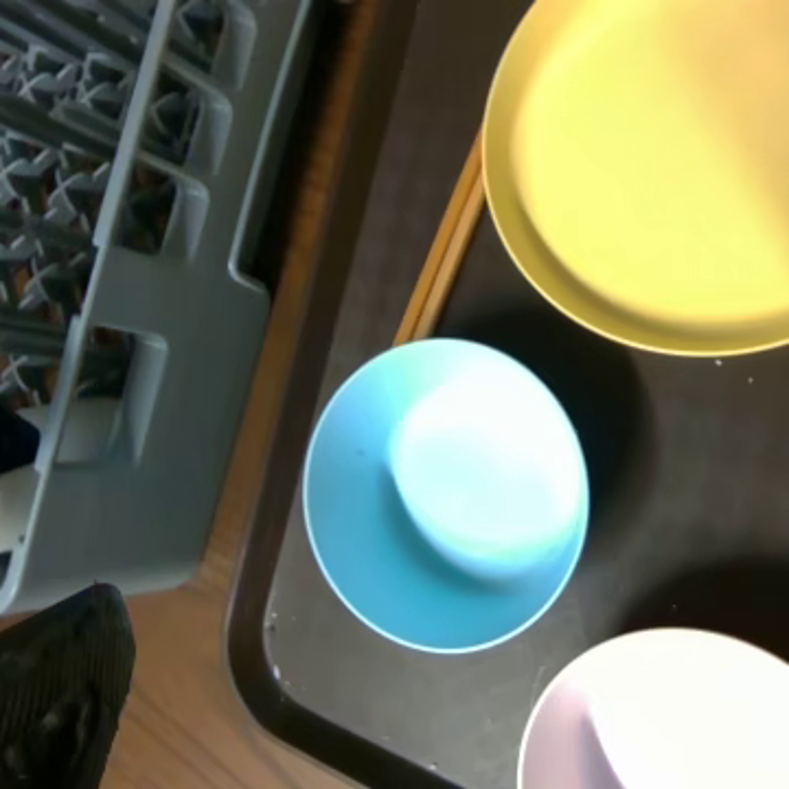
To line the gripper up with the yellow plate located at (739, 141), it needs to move 0.107 m right.
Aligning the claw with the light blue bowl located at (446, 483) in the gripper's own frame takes 0.011 m left and 0.098 m down.
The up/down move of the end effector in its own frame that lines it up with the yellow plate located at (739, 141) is 0.045 m up.
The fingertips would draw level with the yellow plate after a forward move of 0.226 m.
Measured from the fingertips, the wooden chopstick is 0.259 m away.
